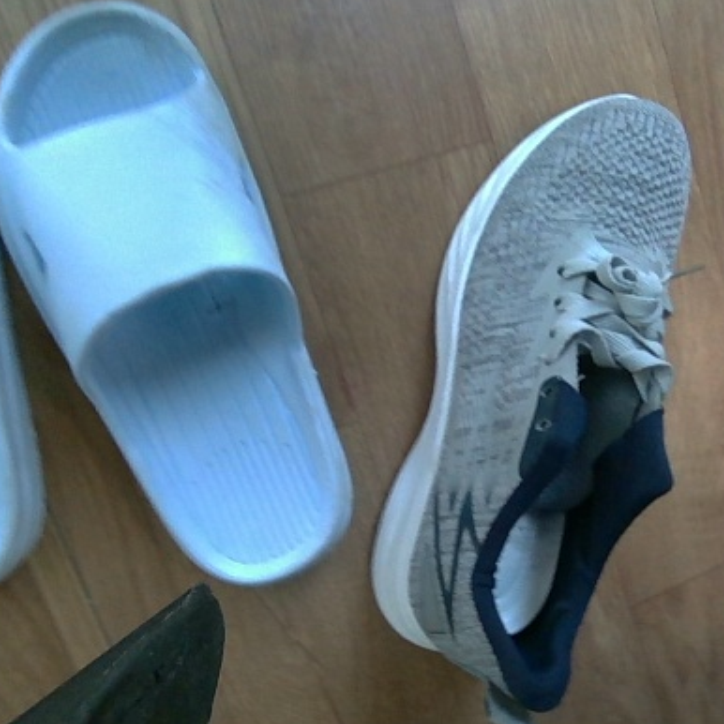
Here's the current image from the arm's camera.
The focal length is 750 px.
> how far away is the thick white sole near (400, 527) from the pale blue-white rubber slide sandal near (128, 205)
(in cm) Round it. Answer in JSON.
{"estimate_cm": 16}
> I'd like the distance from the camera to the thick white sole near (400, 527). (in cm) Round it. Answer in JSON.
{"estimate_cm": 33}
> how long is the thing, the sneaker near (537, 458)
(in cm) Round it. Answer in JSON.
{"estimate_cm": 25}
